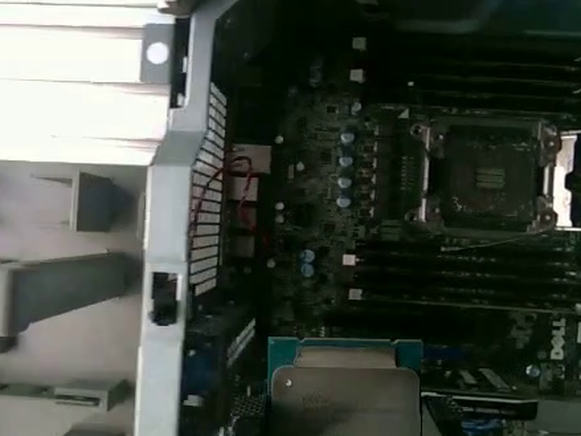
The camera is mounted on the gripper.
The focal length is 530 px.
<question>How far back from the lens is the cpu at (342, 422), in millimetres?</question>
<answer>It's roughly 146mm from the lens.</answer>
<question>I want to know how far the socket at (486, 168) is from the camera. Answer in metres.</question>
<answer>It's 0.331m away.</answer>
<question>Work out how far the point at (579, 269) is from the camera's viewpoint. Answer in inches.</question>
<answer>Around 12.7in.</answer>
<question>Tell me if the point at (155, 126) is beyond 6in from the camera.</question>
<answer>Yes</answer>
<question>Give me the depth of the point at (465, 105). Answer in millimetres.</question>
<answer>Somewhere near 334mm.</answer>
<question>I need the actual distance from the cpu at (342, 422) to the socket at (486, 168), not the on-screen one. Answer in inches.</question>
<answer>Roughly 9.2in in a straight line.</answer>
